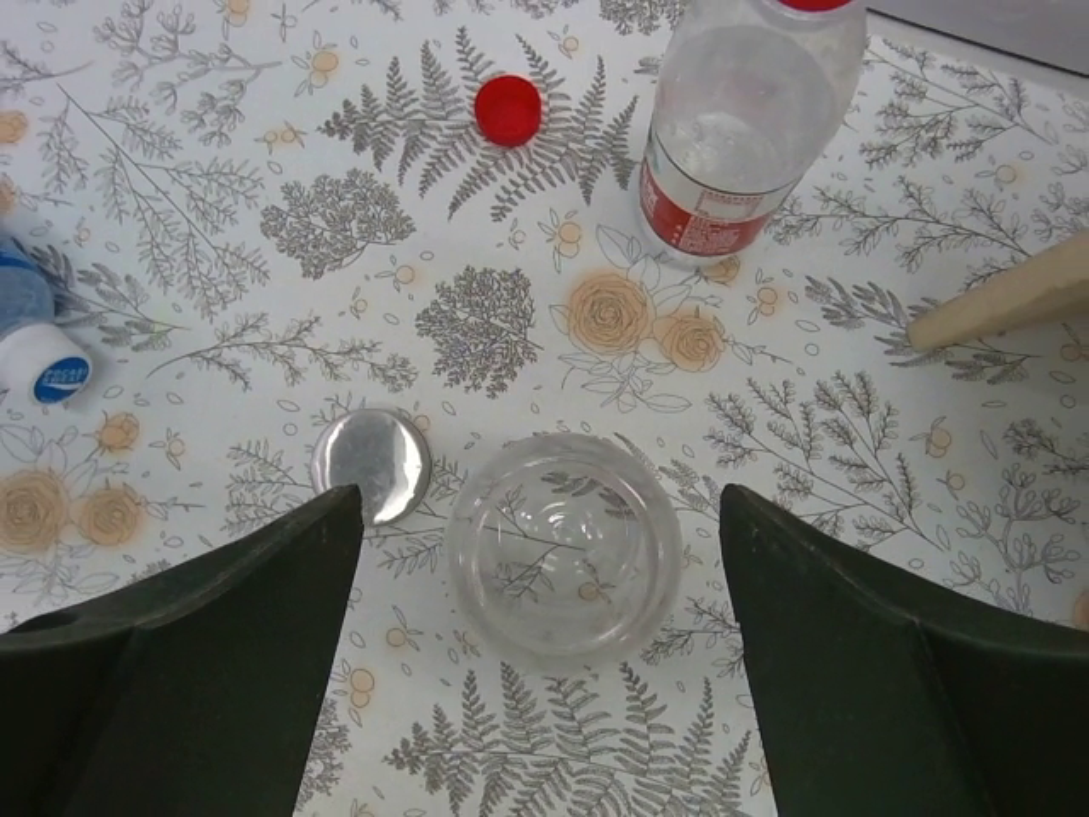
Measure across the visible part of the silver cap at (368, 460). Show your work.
Physical size ~ 5.4 cm
Edge pixels: (325, 431), (422, 497)
Size in the image = sqrt((422 - 325)**2 + (497 - 431)**2) = 117 px
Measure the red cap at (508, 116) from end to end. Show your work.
Physical size ~ 3.2 cm
Edge pixels: (508, 75), (508, 145)
Size in the image = 145 - 75 = 70 px
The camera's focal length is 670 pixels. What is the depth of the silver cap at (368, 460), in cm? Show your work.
Distance from the camera = focal length * physical size / size in the image = 670 * 5.4 / 117 = 30.9 cm
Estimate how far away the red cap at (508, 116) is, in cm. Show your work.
Distance from the camera = focal length * physical size / size in the image = 670 * 3.2 / 70 = 30.6 cm
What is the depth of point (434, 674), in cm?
29.5
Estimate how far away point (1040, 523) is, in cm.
29.3
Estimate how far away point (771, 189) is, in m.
0.227
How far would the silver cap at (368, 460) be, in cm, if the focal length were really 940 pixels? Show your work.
Distance from the camera = focal length * physical size / size in the image = 940 * 5.4 / 117 = 43.4 cm
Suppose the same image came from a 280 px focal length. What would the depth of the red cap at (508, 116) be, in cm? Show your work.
Distance from the camera = focal length * physical size / size in the image = 280 * 3.2 / 70 = 12.8 cm
